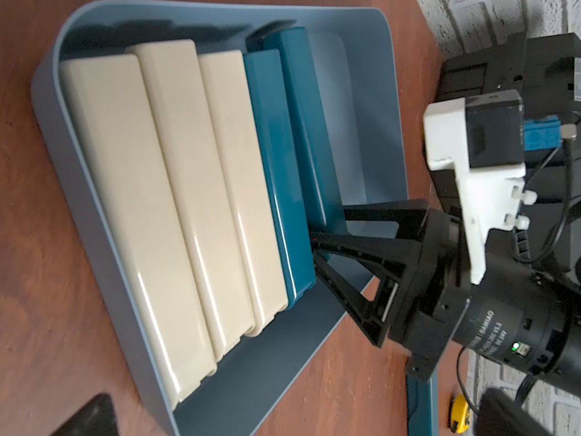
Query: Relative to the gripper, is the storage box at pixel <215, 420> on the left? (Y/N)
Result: Y
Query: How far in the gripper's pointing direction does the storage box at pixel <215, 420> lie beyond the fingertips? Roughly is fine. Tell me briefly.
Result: Roughly 55 millimetres.
